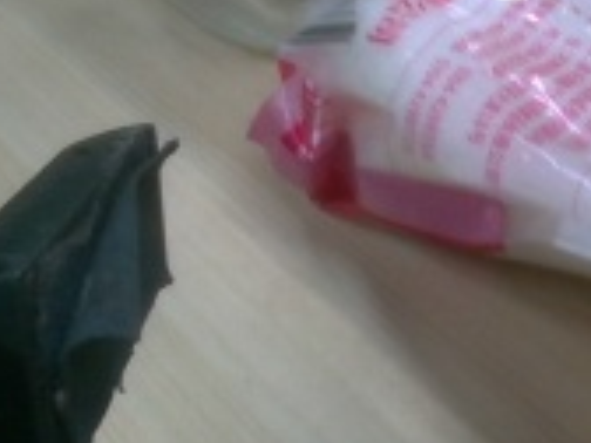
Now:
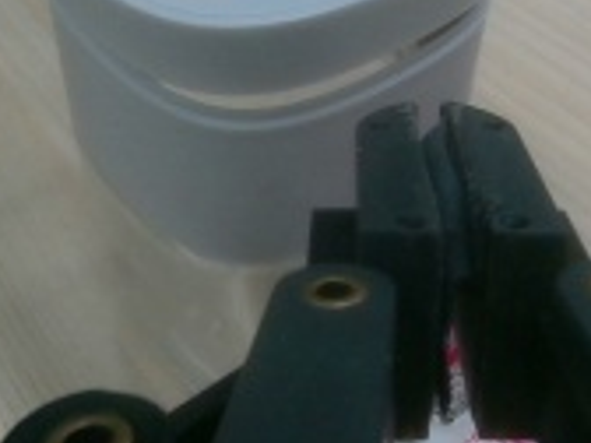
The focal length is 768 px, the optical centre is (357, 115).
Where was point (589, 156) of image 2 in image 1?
out of view
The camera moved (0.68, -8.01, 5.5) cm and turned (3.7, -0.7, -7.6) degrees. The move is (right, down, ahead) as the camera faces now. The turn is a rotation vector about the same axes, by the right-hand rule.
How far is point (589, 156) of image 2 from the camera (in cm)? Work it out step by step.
Match in image 1: out of view, so can't triangulate
Depth ≈ 26.4 cm
